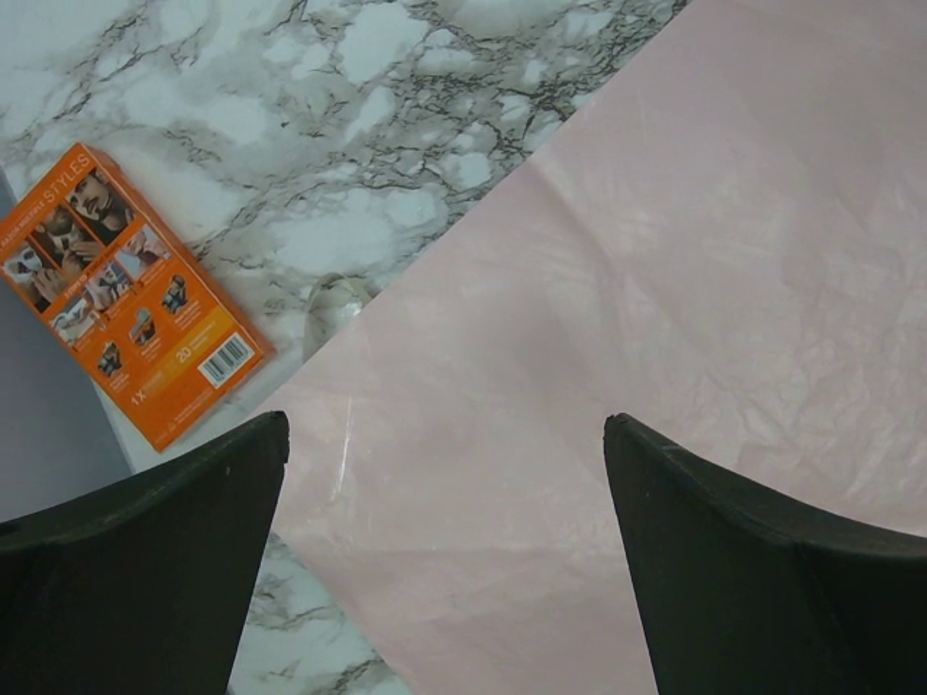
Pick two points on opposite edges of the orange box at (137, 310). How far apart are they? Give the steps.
Physical size ≈ 17.3 cm
Edge pixels: (32, 190), (216, 400)
Size in the image = √((216 − 32)² + (400 − 190)²) = 279 px
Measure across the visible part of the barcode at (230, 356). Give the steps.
Physical size ≈ 3.4 cm
Edge pixels: (207, 378), (246, 343)
Size in the image = √((246 − 207)² + (378 − 343)²) = 52 px
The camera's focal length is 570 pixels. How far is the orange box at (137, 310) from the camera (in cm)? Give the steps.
Depth = focal length × physical size / size in the image = 570 × 17.3 / 279 = 35.3 cm
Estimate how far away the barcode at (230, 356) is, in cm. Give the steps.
Depth = focal length × physical size / size in the image = 570 × 3.4 / 52 = 37.3 cm
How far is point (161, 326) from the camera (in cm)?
35.3
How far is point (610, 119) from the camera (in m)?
0.342
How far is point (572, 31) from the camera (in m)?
0.339
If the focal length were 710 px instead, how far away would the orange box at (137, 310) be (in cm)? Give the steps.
Depth = focal length × physical size / size in the image = 710 × 17.3 / 279 = 44.0 cm
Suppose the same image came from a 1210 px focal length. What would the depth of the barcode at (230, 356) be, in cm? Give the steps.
Depth = focal length × physical size / size in the image = 1210 × 3.4 / 52 = 79.1 cm
